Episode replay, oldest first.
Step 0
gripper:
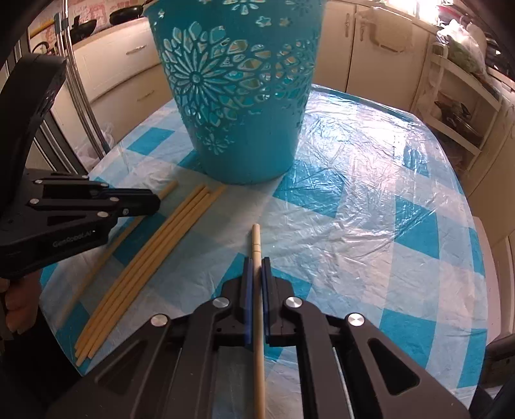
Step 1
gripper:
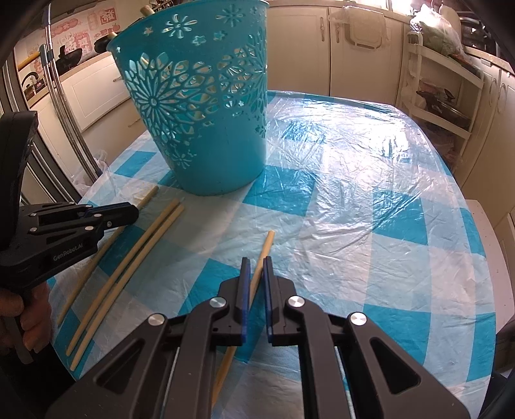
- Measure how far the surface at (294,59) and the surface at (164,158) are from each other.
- 1016 millimeters
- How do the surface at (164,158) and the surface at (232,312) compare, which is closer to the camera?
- the surface at (232,312)
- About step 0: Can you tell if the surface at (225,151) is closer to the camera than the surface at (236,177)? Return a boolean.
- true
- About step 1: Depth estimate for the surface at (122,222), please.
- 149 millimeters
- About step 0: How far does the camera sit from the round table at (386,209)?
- 150 millimeters
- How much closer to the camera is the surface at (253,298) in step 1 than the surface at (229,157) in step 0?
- 31 millimeters
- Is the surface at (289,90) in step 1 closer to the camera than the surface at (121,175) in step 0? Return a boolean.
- false
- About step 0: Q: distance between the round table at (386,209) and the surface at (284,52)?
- 148 millimeters
